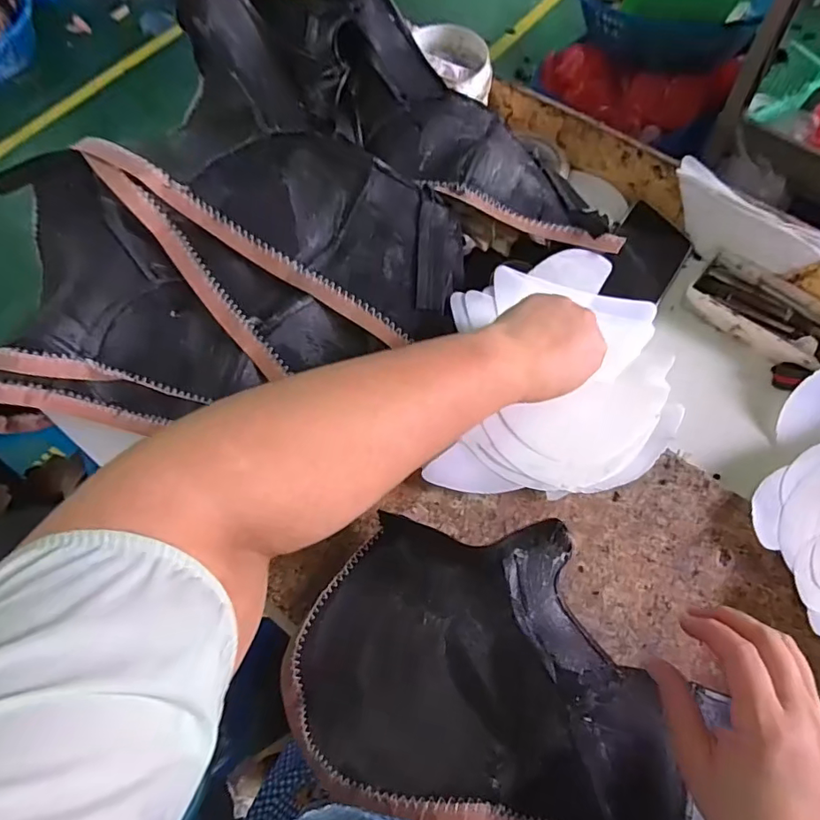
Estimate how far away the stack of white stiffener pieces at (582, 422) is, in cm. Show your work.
Endpoints: (430, 462), (655, 462)
Physical span ≈ 19.2 cm
Span in pixels = 655 - 430 = 225 px
Focal length ≈ 510 px
Depth = focal length · physical span / span in pixels = 510 · 19.2 / 225 = 43.5 cm
